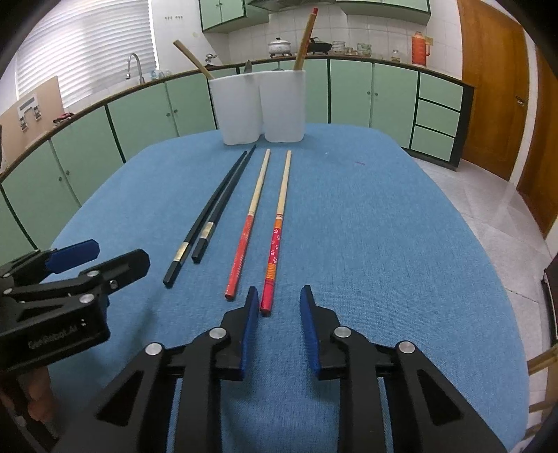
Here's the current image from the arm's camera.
I want to know how far the blue tablecloth located at (383, 244) is from the camera.
157 millimeters
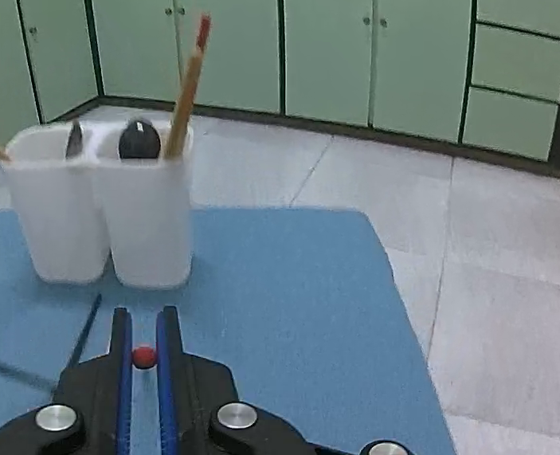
I want to know how far the surface at (330, 13) is from the camera.
1700 millimeters
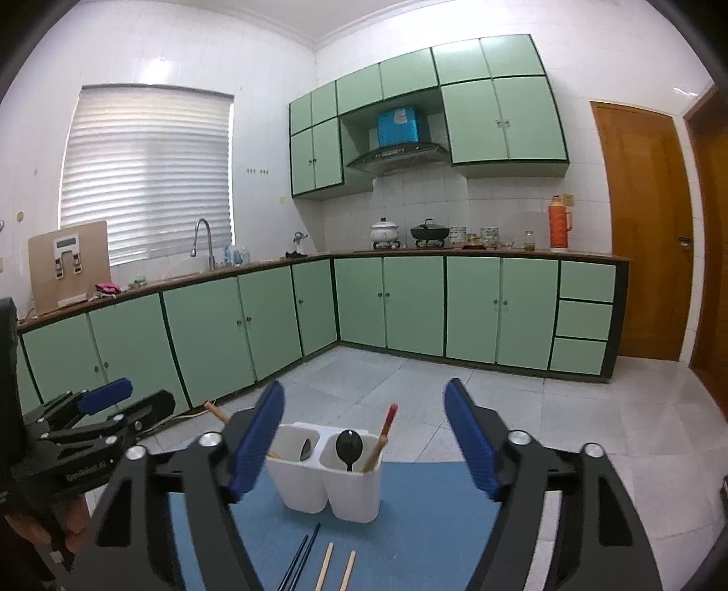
I want to know how far the black spoon located at (349, 448) is from the camera.
326 millimeters
